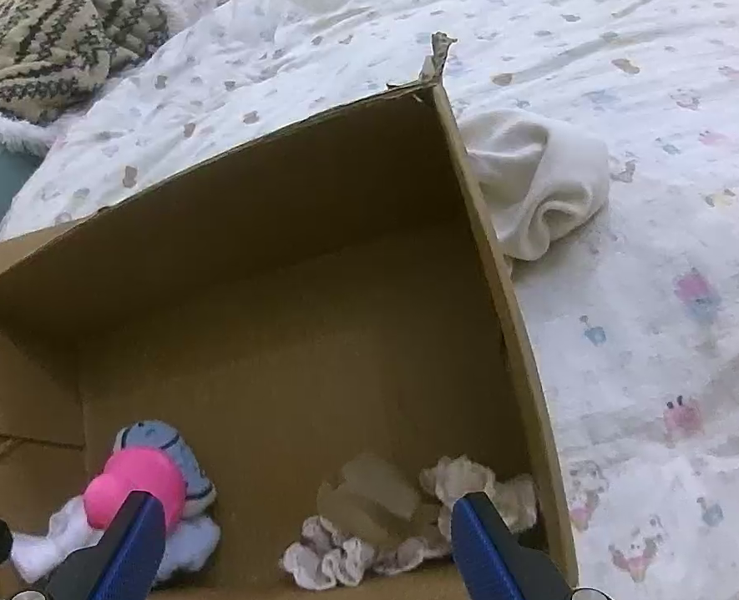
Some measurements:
knitted patterned blanket position in the image: column 41, row 42
relative depth pixel column 316, row 27 wrt the open cardboard box near column 517, row 326: 58.5 centimetres
farther item, the crumpled beige cloth near column 400, row 526 vs pixel column 508, row 167: Pixel column 508, row 167
can see the white patterned quilt: Yes
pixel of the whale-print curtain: No whale-print curtain in this image
